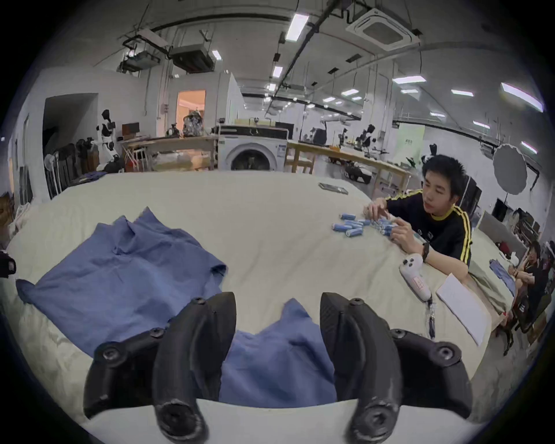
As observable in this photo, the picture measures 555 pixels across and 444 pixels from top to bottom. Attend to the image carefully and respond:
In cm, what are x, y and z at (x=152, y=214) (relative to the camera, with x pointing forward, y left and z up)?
(35.6, 33.3, 2.1)

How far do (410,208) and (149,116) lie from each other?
6.904 metres

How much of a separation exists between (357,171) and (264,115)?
5.637 metres

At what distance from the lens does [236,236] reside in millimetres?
384

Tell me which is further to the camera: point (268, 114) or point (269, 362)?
point (268, 114)

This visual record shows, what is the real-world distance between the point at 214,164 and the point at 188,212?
1341 mm

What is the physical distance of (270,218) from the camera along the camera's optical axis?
473mm

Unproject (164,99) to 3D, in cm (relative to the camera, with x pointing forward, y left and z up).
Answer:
(387.4, 405.0, 440.8)

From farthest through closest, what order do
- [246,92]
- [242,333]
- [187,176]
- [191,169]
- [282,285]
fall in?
[246,92]
[191,169]
[187,176]
[282,285]
[242,333]

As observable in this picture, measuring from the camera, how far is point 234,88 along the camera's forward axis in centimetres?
513.7

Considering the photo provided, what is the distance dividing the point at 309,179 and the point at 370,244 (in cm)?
58.1

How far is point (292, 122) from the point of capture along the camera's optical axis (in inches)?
269.79

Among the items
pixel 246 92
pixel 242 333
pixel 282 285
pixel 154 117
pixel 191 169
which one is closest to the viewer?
pixel 242 333

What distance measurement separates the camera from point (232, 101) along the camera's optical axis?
5429 mm

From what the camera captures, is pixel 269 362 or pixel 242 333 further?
pixel 242 333

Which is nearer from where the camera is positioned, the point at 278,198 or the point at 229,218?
the point at 229,218

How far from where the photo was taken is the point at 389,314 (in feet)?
0.738

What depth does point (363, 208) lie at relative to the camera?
65.6 centimetres

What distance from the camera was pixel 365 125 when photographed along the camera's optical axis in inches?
202.32

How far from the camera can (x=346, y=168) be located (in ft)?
13.079

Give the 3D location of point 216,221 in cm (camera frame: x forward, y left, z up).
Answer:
(42.9, 16.6, 0.2)

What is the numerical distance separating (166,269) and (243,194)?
1.331ft

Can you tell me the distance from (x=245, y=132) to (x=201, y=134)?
1.790 ft
